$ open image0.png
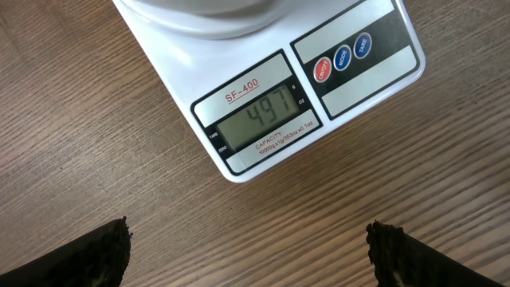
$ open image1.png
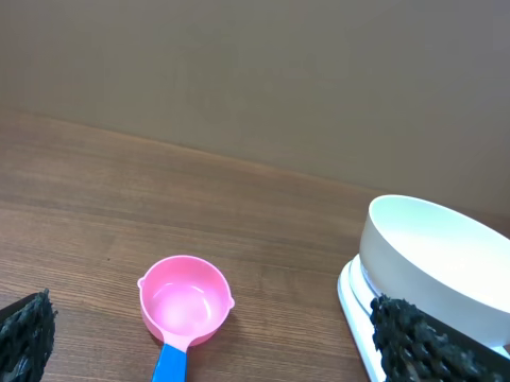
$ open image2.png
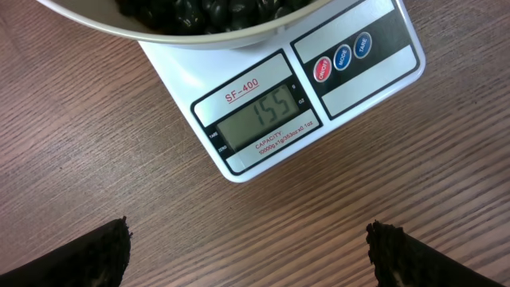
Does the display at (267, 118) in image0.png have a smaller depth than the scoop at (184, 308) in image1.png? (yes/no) Yes
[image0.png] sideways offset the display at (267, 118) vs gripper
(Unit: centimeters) Right: 0.8 cm
